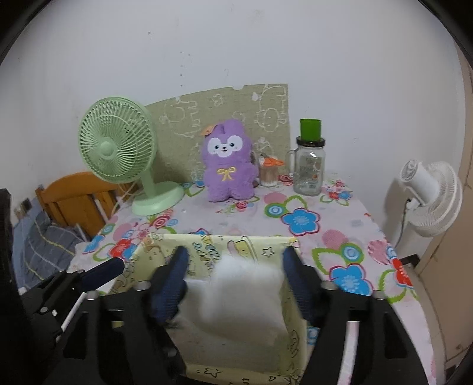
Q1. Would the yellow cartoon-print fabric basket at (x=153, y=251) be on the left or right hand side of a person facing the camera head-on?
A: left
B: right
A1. B: right

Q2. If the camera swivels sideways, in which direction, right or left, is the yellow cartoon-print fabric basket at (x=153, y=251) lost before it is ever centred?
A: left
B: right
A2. B: right

